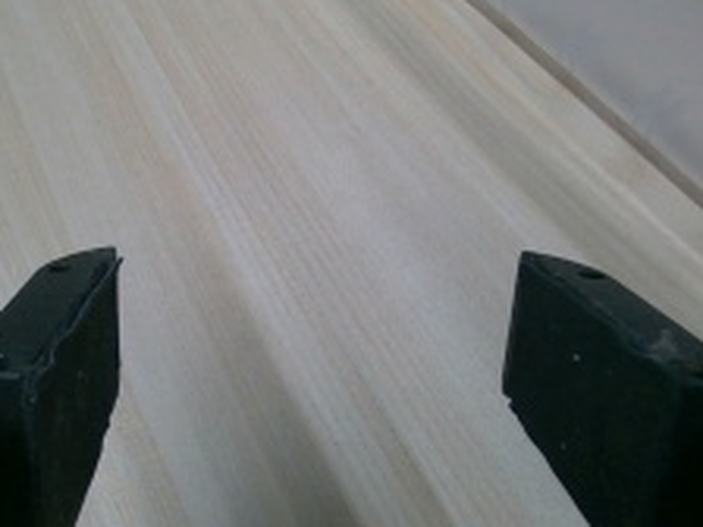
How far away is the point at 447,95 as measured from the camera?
0.184m

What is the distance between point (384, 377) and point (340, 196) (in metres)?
0.047

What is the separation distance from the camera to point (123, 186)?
0.166m

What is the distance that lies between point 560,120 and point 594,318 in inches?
4.29

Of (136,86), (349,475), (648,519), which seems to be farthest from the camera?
(136,86)

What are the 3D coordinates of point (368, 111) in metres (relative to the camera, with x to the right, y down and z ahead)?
(0.004, -0.040, 0.180)

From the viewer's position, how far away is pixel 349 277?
0.512 feet

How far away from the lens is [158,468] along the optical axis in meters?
0.133

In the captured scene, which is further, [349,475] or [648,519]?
[349,475]

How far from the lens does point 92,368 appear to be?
8.1 centimetres

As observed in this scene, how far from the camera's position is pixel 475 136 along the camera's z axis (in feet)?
0.582

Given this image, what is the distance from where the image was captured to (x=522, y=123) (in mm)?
180

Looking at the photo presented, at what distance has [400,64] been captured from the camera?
0.189m

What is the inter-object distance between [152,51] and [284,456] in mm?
121

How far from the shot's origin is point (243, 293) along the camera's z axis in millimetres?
153

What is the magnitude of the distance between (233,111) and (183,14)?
43 mm

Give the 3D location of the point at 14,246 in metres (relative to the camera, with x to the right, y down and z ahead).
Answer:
(-0.082, -0.004, 0.156)

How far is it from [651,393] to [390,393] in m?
0.074

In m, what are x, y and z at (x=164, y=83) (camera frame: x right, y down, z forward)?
(-0.052, -0.050, 0.183)

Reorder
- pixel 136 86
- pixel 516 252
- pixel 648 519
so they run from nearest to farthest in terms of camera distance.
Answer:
pixel 648 519, pixel 516 252, pixel 136 86

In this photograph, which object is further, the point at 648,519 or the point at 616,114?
the point at 616,114

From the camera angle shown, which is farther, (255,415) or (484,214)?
(484,214)

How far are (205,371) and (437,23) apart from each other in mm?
119
